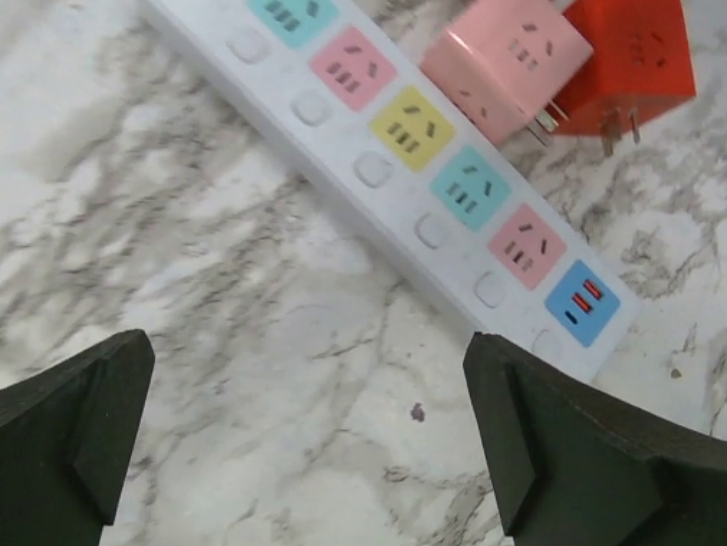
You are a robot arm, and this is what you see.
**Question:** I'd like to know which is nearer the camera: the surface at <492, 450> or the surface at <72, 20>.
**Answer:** the surface at <492, 450>

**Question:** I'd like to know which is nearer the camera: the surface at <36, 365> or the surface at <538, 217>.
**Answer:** the surface at <36, 365>

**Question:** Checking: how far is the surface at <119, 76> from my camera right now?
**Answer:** 277 millimetres

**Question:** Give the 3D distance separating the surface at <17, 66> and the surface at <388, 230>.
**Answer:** 198 millimetres

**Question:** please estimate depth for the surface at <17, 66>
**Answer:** 264 millimetres

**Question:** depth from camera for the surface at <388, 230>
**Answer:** 274 millimetres

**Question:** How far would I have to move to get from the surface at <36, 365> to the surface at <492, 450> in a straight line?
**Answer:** 213 millimetres

